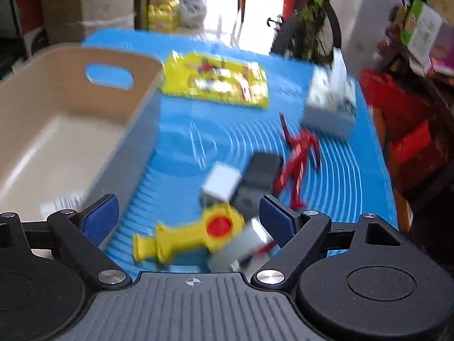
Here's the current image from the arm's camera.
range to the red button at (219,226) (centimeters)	25.0
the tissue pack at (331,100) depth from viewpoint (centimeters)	39.5
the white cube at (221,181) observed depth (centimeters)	31.8
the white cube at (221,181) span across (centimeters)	3.8
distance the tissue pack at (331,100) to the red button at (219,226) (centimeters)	28.6
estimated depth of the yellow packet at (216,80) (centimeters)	49.9
